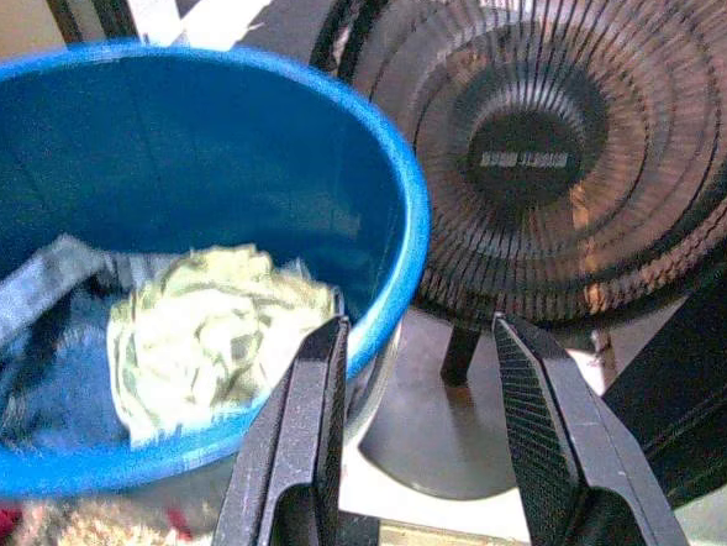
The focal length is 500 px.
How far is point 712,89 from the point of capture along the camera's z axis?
0.318 metres

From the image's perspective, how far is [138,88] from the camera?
0.355 metres

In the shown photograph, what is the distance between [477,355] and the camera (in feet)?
2.645

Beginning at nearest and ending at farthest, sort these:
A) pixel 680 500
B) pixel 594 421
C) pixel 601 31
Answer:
pixel 594 421
pixel 601 31
pixel 680 500

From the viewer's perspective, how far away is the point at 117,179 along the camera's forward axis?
1.299ft

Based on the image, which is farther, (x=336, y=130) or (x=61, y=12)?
(x=61, y=12)

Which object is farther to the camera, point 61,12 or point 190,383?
point 61,12

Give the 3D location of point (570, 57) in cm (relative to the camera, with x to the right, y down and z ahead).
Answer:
(13.8, -14.4, 33.0)

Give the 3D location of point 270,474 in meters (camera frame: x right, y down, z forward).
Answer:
(-0.013, 0.028, 0.070)

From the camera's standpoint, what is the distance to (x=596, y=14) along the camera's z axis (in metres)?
0.316

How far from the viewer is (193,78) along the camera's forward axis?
1.167ft

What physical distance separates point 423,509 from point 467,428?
12.8cm

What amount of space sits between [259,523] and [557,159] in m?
0.357

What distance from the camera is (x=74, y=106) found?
350mm

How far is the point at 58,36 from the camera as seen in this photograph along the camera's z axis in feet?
3.174

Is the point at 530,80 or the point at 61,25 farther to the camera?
the point at 61,25

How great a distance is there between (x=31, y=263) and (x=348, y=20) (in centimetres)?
29.5

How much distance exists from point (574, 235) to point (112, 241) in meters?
0.383

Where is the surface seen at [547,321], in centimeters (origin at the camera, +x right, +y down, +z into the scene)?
(15.8, 4.2, 43.0)

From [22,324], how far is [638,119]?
452mm

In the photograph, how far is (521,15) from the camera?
327mm

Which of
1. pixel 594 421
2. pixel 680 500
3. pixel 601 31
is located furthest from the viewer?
pixel 680 500

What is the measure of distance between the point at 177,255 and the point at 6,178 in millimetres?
135
